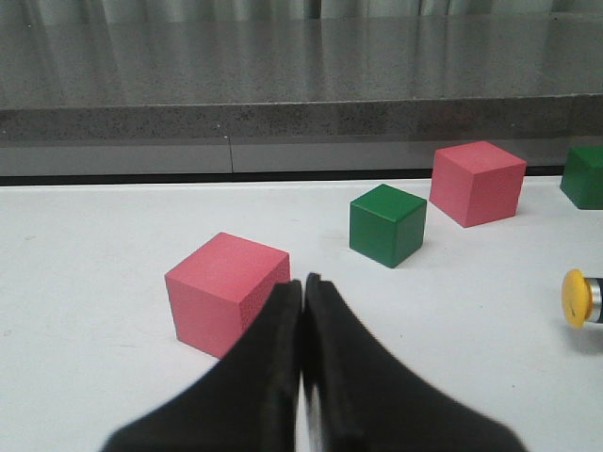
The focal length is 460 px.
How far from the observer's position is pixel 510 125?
509mm

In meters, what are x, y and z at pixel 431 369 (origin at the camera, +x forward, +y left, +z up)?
(0.309, -0.086, -0.109)

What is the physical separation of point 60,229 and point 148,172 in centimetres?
11.9

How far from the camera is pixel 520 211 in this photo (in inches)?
18.75

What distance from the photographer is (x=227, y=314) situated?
0.959ft

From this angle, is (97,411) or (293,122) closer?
(97,411)

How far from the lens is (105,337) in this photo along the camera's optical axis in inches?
13.66

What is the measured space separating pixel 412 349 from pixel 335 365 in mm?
267

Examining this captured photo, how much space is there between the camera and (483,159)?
1.472 ft

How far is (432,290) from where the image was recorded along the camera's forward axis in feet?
1.237

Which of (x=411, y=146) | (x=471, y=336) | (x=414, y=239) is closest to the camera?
(x=471, y=336)

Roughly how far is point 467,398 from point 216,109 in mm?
372

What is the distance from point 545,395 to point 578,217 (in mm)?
238

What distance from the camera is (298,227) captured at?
468mm

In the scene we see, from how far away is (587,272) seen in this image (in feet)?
1.272

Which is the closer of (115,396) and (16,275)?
(115,396)

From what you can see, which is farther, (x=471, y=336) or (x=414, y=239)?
(x=414, y=239)

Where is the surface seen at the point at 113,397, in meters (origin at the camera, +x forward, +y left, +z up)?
(0.300, 0.121, -0.124)

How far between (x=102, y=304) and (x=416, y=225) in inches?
10.73

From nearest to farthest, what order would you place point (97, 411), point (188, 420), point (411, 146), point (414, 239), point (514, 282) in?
point (188, 420) < point (97, 411) < point (514, 282) < point (414, 239) < point (411, 146)

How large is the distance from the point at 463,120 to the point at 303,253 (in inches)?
9.25

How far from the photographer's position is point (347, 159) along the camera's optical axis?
21.47 inches

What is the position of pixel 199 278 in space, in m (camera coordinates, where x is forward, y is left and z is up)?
(0.308, 0.068, -0.049)
